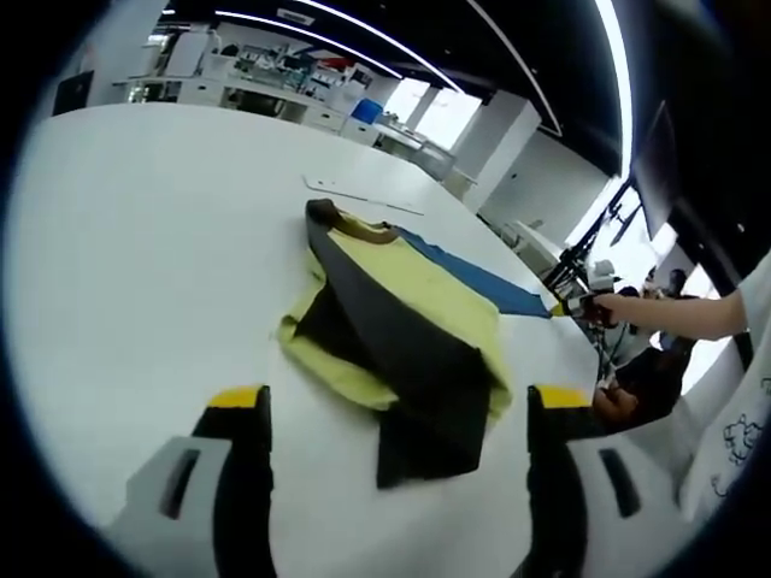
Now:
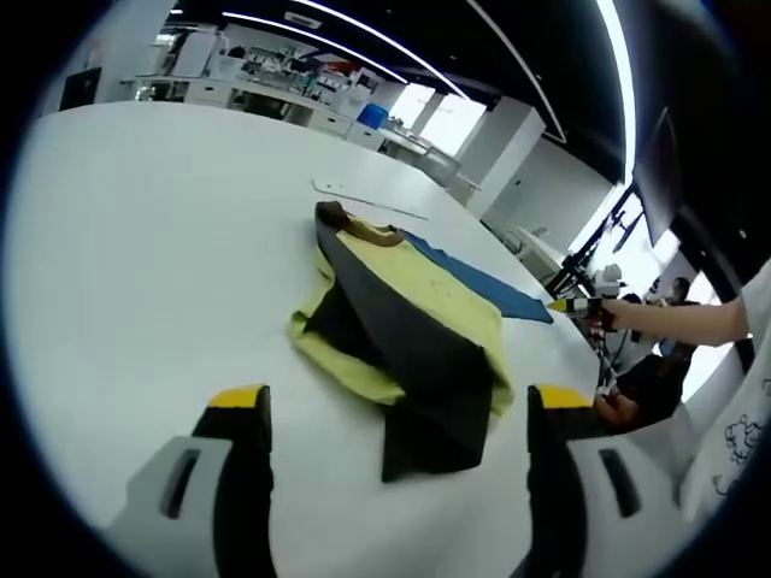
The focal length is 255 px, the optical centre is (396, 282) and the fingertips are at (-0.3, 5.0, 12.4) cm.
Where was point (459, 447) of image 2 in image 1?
[455, 450]
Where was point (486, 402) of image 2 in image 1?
[483, 405]
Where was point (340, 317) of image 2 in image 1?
[331, 319]
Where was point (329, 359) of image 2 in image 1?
[320, 364]
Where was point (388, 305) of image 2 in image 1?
[381, 306]
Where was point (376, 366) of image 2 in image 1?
[369, 370]
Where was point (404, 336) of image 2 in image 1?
[397, 338]
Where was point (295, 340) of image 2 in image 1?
[285, 344]
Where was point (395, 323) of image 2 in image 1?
[388, 325]
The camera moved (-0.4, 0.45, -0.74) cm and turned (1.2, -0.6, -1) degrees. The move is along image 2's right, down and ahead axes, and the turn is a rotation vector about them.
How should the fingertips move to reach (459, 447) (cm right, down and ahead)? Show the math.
Match in image 1: (455, 450)
Lens distortion: too large to triangulate
Depth by eye ≈ 15.1 cm
Right of the camera ≈ 4.5 cm
Down from the camera ≈ 11.8 cm
From the fingertips = (right, down, depth) - fingertips = (4.5, 11.8, 15.1) - (-0.3, 5.0, 12.4) = (4.8, 6.8, 2.7) cm
Between the fingers? no
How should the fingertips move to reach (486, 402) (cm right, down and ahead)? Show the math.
Match in image 1: (483, 405)
Lens distortion: large, but it has little effect on this depth
Corrected for the turn = (483, 405) rotated by (-1.2, 0.6, 1) degrees = (485, 414)
Parallax in y = 414 - 402 = 12 px
Pixels from centre = 414 - 282 = 132 px
Depth = (focal length * move down - pixels from centre * move ahead) / parallax = (255 * 0.45 - 132 * (-0.74)) / 12 = (114.75 - (-97.68)) / 12 = 212.43 / 12 = 17.7 cm
Right of the camera ≈ 7.1 cm
Down from the camera ≈ 9.5 cm
From the fingertips = (right, down, depth) - fingertips = (7.1, 9.5, 17.7) - (-0.3, 5.0, 12.4) = (7.4, 4.5, 5.3) cm
Between the fingers? no
